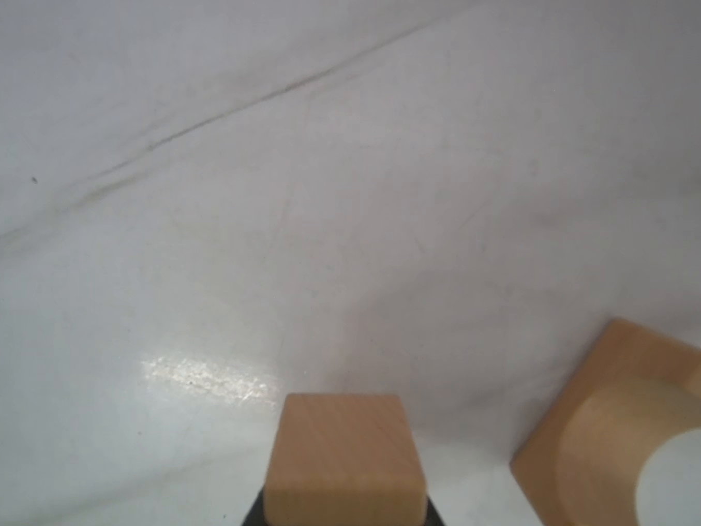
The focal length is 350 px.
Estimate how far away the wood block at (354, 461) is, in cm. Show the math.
True span ≈ 2.9 cm
Edge pixels: (270, 461), (420, 462)
Apparent span = √((420 - 270)² + (462 - 461)²) = 150 px
Depth = focal length · true span / apparent span = 350 · 2.9 / 150 = 6.8 cm
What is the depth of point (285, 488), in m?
0.063
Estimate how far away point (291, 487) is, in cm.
6.3
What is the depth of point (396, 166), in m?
0.103
